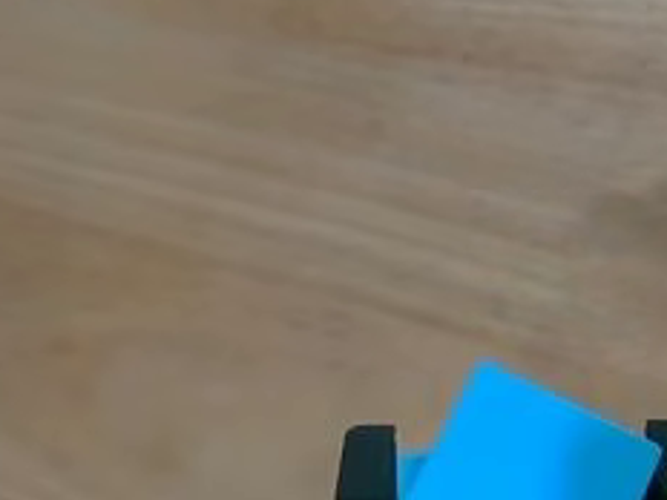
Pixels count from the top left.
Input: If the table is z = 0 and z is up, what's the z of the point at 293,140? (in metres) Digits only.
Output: 0.000
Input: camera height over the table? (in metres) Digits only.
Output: 0.283
